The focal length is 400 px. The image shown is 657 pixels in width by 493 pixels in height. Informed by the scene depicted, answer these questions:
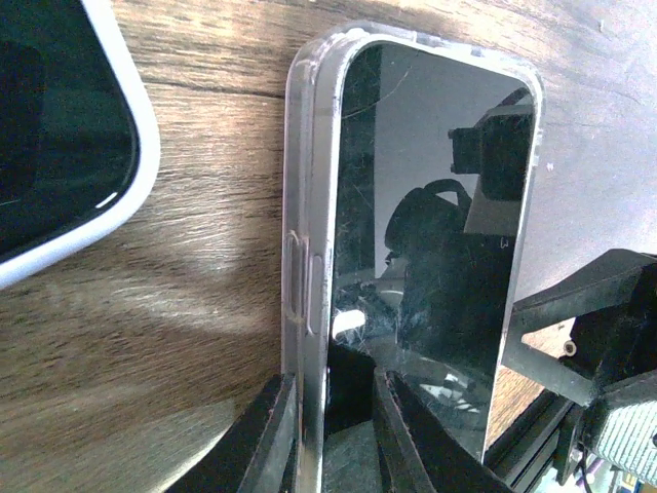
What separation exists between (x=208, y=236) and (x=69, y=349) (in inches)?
1.20

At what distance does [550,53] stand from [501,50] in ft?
0.147

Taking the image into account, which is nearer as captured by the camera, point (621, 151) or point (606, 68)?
point (606, 68)

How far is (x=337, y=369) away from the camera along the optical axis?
0.087 m

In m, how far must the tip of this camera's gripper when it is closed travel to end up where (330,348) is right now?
0.018

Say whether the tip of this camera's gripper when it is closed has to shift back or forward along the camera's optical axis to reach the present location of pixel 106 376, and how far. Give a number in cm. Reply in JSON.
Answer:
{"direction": "back", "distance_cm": 2.3}

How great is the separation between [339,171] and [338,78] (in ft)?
0.054

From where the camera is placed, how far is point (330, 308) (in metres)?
0.083

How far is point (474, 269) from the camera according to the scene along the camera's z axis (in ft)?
0.362

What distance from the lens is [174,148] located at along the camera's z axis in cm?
7.1

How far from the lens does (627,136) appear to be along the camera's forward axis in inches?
11.09

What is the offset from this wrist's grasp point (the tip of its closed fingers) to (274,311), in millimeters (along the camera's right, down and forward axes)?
(-14, -20, 1)

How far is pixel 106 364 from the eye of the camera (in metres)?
0.071

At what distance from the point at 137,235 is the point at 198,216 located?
12 millimetres

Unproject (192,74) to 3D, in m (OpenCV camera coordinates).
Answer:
(-0.025, -0.031, 0.071)

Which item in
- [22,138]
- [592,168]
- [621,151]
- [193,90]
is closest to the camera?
[22,138]

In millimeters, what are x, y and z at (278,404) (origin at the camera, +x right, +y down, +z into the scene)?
(-10, 29, 75)

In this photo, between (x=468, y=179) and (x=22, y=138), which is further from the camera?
(x=468, y=179)

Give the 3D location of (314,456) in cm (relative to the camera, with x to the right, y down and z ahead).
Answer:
(-0.4, 4.7, 9.1)

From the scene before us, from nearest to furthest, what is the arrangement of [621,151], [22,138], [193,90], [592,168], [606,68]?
[22,138] < [193,90] < [606,68] < [592,168] < [621,151]

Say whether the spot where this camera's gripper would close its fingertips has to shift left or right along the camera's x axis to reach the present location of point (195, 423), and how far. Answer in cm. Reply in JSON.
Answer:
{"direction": "left", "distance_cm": 3.1}

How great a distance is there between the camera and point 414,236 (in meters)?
0.093

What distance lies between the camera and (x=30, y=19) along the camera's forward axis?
4.7cm

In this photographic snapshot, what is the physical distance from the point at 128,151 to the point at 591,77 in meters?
0.235

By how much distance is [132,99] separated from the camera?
0.056m

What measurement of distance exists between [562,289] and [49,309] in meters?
0.152
